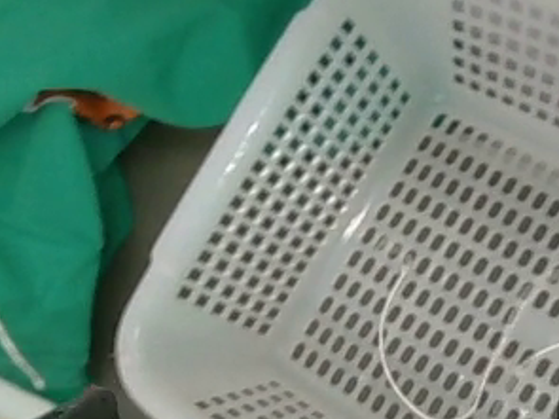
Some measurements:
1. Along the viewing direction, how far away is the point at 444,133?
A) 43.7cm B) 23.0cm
A)
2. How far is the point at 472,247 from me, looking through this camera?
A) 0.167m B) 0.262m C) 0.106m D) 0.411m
D)
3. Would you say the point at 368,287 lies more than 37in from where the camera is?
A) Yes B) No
B)
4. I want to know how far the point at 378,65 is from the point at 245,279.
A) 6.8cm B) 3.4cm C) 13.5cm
C)
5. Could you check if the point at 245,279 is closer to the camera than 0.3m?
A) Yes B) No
B)
